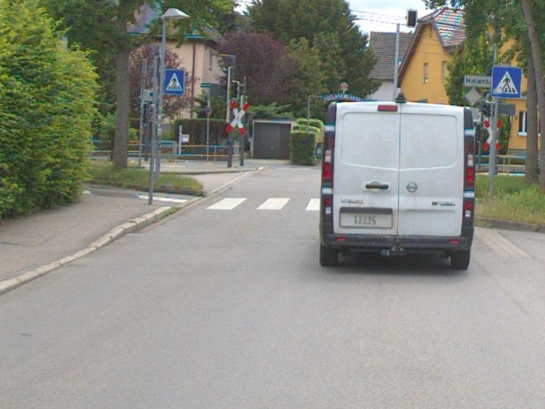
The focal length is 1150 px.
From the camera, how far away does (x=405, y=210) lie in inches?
515

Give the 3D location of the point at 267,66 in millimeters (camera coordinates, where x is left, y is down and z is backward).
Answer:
(278, -8828, -77895)

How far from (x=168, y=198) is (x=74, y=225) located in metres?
7.91

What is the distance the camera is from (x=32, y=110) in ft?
61.6

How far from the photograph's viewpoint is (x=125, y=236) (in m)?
17.8

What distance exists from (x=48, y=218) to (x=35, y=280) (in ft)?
19.9

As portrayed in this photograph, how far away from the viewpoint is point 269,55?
250 feet

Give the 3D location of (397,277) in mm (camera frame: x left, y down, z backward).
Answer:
(-1419, 792, -13110)

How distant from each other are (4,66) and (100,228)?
2.65m

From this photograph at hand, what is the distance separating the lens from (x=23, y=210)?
62.6ft

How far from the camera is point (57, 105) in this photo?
1929 centimetres

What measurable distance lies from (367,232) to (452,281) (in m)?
1.13

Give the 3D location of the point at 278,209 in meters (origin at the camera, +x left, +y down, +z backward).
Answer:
(-0.13, 0.09, -23.96)

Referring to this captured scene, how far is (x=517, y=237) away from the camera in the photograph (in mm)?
18782

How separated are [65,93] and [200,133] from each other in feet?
158

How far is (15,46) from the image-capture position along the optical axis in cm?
1817

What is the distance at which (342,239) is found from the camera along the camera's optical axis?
13.1 metres
